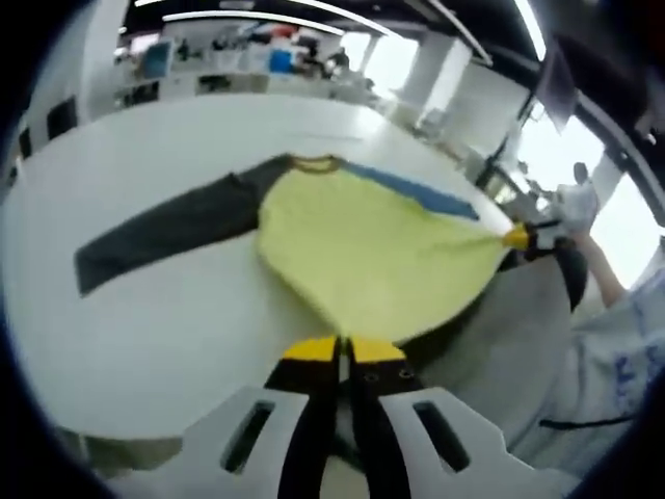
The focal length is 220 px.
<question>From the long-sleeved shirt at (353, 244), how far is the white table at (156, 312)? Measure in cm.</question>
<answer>27.8 cm</answer>
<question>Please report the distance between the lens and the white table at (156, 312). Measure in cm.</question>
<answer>Maybe 16.9 cm.</answer>
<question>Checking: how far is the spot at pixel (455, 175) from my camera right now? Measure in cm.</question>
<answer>80.9 cm, roughly.</answer>
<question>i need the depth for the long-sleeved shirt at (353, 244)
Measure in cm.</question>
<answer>Estimated at 32.4 cm.</answer>
